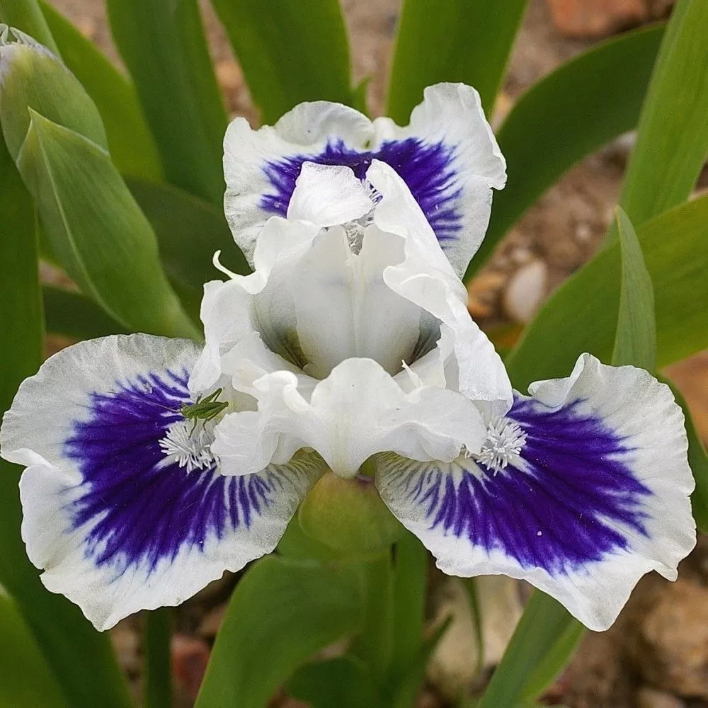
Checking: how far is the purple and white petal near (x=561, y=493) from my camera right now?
Somewhere near 20.2 centimeters.
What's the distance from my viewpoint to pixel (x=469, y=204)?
Pixel (x=469, y=204) sits about 22.2 centimeters away.
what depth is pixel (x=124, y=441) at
20.9 centimeters or so.
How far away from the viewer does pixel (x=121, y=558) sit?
Looks like 20.0 centimeters.
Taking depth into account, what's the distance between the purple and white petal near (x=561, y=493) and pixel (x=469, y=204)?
The distance is about 5.1 centimeters.
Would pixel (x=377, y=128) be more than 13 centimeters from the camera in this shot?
Yep.
